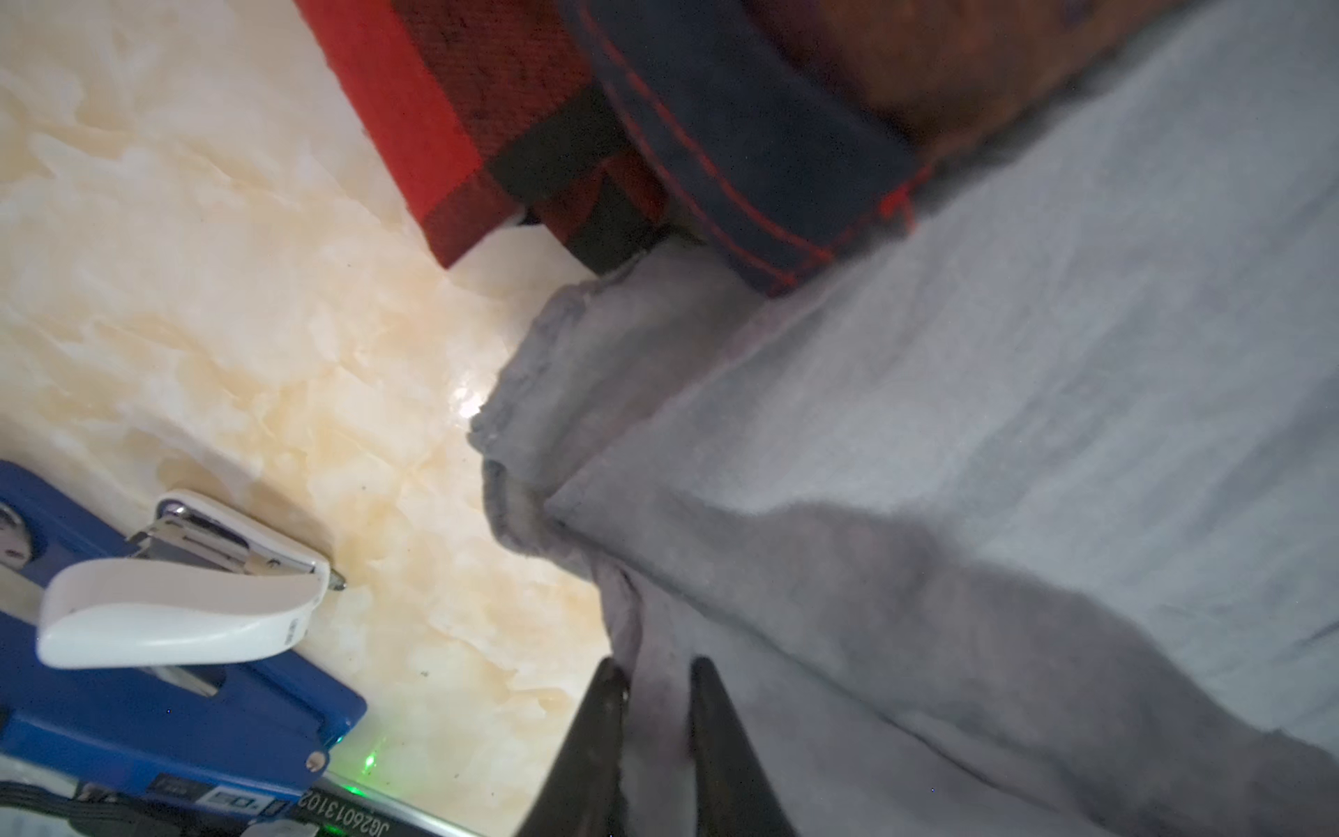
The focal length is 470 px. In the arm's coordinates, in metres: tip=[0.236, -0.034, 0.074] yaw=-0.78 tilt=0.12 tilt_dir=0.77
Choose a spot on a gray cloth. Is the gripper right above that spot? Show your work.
Gray cloth: at (964, 486)
Going straight down, the gripper lands at: (646, 504)
Offset right in the image ≈ 0.089 m
Offset up in the image ≈ 0.019 m
Image right, in the arm's axes = (cos(yaw), sin(yaw)) = (cos(-0.78), sin(-0.78)) = (0.711, -0.703)
Image up, in the arm's axes = (-sin(yaw), cos(yaw)) = (0.703, 0.711)
Move = offset right × image right + offset up × image up = 0.089 × (0.711, -0.703) + 0.019 × (0.703, 0.711) = (0.077, -0.049) m
Goal = tip + move = (0.236, -0.034) + (0.077, -0.049) = (0.313, -0.083) m
Distance to move = √(0.077² + (-0.049)²) = 0.091 m
Lined up (within 0.02 m)? 0.091 ≥ 0.02, so no
